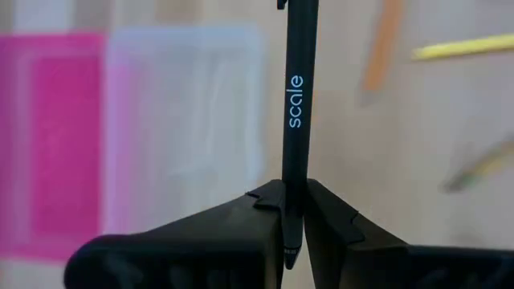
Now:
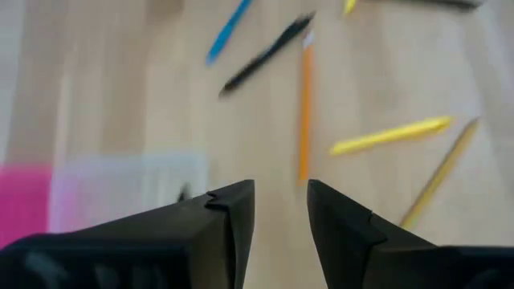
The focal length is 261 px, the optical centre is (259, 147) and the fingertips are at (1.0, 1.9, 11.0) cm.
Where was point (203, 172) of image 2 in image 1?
[257, 59]
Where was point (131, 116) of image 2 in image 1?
out of view
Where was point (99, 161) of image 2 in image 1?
[151, 32]
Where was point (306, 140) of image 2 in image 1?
[386, 36]
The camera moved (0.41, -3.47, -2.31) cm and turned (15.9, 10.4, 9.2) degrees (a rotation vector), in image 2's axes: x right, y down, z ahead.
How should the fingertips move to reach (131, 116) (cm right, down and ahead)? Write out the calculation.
In image 1: out of view, so can't triangulate
Depth ≈ 28.2 cm
Right of the camera ≈ -14.0 cm
Down from the camera ≈ -3.4 cm
Offset = (right, down, depth) - fingertips = (-14.0, -3.4, 28.2) - (1.0, 1.9, 11.0) = (-15.0, -5.3, 17.2) cm
Between the fingers? no
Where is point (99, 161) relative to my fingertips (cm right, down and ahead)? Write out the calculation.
In image 1: (151, 32)
Lens distortion: small
With the camera's turn undone = (151, 32) rotated by (-15.9, -10.4, -9.2) degrees = (89, 126)
Parallax in y = 126 - 161 = -35 px
Pixels from centre = 126 - 147 = -21 px
Depth = (focal length × move down - pixels from centre × move ahead) / parallax = (261 × (-3.47) - (-21) × (-2.31)) / (-35) = (-905.67 - 48.51) / (-35) = -954.18 / (-35) = 27.3 cm
Right of the camera ≈ -16.9 cm
Down from the camera ≈ 1.6 cm
Offset = (right, down, depth) - fingertips = (-16.9, 1.6, 27.3) - (1.0, 1.9, 11.0) = (-17.9, -0.3, 16.3) cm
Between the fingers? no
